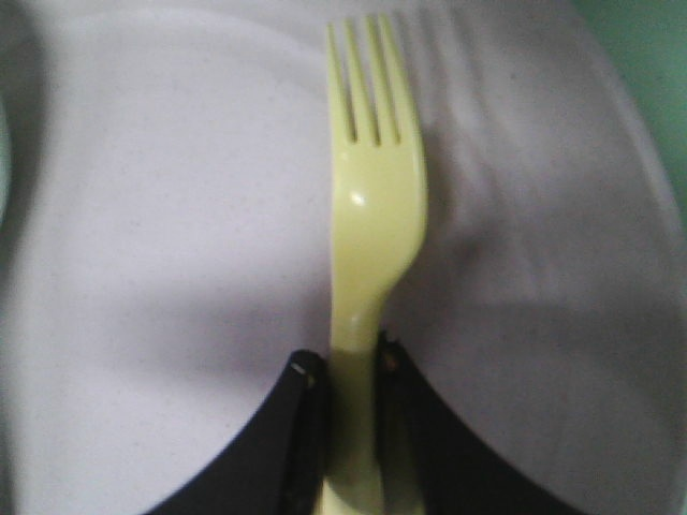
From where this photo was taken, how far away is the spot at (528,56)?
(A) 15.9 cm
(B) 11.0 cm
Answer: B
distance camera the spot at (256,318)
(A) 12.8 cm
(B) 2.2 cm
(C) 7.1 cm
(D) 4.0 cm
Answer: A
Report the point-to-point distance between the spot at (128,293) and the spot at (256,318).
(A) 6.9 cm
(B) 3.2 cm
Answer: B
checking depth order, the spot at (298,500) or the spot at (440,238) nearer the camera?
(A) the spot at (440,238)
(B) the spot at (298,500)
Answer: B
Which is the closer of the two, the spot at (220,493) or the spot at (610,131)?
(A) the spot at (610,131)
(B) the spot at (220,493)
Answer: B
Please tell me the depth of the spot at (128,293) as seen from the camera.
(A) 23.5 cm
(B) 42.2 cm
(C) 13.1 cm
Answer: C
